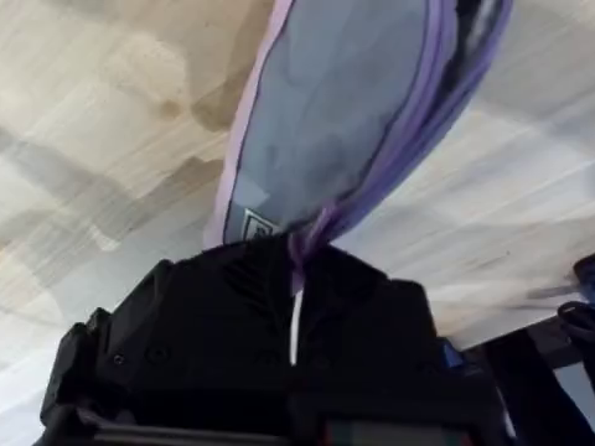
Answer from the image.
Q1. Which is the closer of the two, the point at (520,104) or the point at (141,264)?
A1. The point at (520,104)

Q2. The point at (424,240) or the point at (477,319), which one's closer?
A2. The point at (424,240)

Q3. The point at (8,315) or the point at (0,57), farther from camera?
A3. The point at (8,315)

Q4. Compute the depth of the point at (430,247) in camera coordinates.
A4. 14 in

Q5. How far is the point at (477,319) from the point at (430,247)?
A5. 6 in

